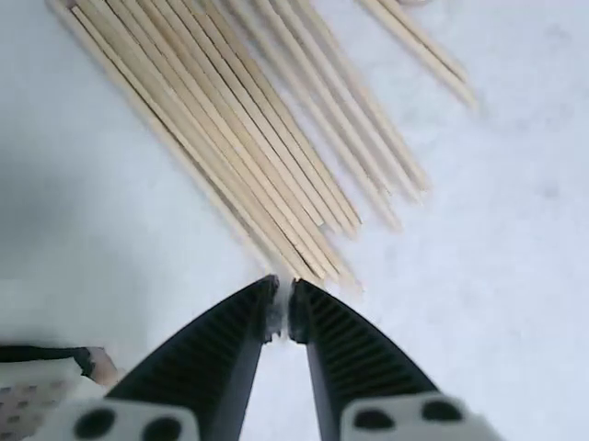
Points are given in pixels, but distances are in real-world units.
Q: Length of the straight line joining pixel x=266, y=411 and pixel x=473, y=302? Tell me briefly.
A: Looks like 14.4 cm.
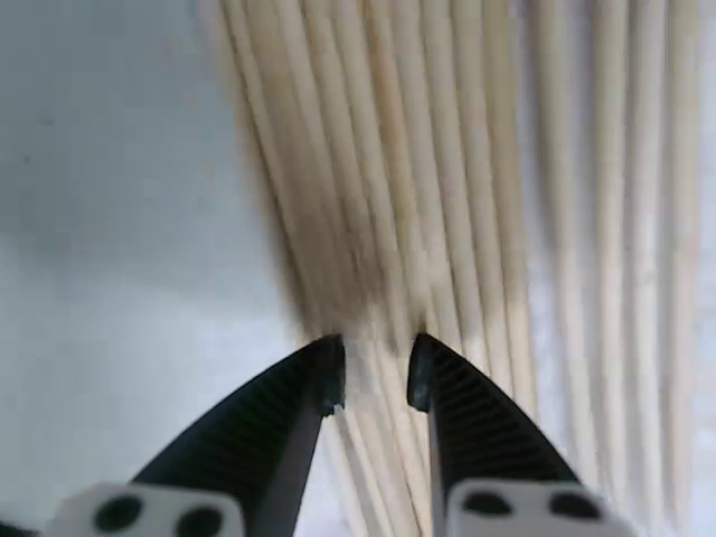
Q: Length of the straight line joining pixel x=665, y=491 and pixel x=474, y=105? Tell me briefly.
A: Looks like 13.3 cm.
